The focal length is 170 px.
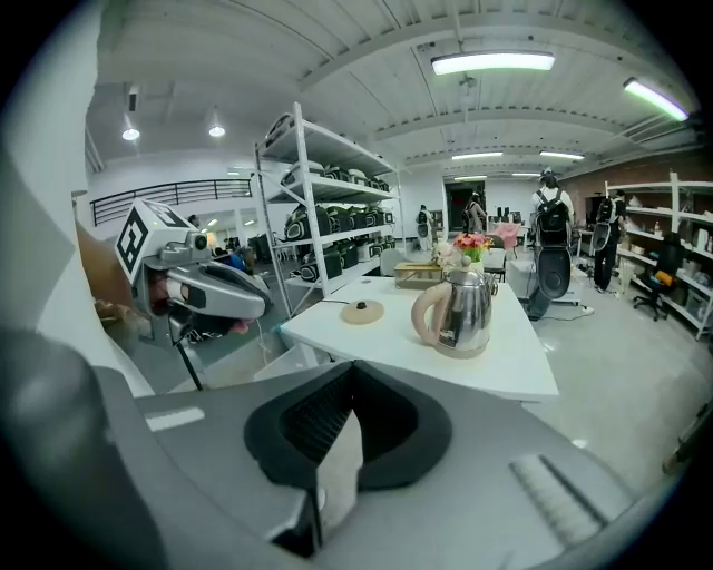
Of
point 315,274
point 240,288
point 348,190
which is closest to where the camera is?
point 240,288

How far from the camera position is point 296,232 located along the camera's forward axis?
47.97 inches

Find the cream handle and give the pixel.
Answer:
(426, 316)

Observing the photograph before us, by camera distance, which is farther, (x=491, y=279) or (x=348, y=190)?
(x=348, y=190)

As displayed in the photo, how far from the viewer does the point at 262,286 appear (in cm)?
17.7

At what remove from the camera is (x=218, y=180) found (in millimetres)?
4736

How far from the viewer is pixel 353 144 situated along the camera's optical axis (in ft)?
4.527

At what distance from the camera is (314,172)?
130.4 cm

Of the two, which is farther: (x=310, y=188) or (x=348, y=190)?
(x=348, y=190)

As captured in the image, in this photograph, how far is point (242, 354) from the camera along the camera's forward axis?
47.58 inches

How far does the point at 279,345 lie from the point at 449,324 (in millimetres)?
1567

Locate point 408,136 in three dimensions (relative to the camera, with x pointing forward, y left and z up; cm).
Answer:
(294.0, -122.0, 317.6)

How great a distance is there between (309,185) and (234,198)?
263.09 inches

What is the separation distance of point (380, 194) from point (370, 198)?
0.363 meters

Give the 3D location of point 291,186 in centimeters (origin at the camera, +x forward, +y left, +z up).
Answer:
(111.0, 45.3, 69.5)

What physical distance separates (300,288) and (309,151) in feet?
4.308

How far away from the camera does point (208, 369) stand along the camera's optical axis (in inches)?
38.25

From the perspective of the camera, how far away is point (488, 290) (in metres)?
0.310
